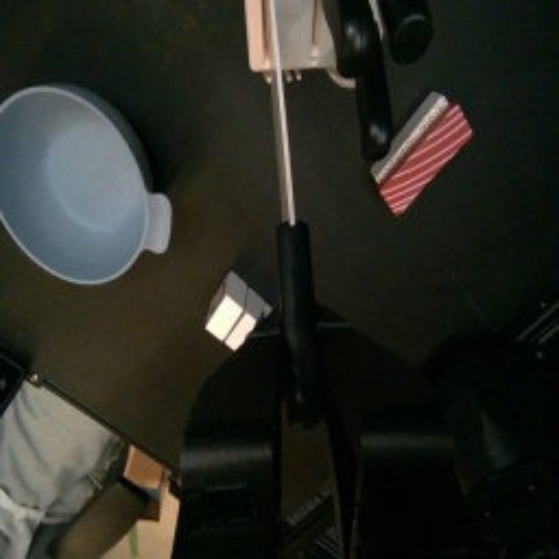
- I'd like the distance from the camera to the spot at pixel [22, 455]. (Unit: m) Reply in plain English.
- The camera is 0.588 m from the spot at pixel [22, 455].
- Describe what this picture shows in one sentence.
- A black gripper holds a black-handled utensil with a thin metal part over a dark table with a light blue bowl, a red-striped object and a small whitish block.
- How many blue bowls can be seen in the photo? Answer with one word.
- One
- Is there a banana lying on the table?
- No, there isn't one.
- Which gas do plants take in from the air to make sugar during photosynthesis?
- Carbon dioxide
